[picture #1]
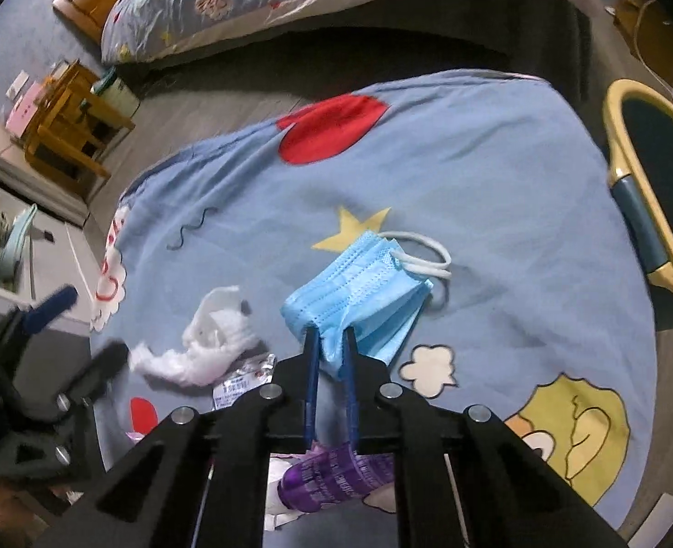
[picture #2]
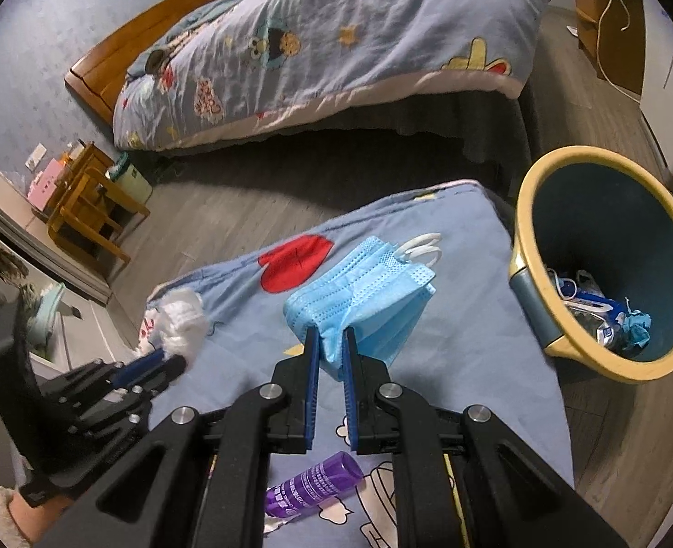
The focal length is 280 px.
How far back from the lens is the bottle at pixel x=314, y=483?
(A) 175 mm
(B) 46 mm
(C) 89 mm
A
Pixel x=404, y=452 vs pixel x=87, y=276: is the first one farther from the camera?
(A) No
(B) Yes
A
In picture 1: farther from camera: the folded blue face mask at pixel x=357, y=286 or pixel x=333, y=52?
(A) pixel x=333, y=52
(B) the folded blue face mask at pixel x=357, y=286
A
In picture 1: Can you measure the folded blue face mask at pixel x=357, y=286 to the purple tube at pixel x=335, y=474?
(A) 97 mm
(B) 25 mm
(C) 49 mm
A
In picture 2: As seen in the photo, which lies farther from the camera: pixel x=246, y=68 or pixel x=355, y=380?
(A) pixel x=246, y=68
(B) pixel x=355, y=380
A
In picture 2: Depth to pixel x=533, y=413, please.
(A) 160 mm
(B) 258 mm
A
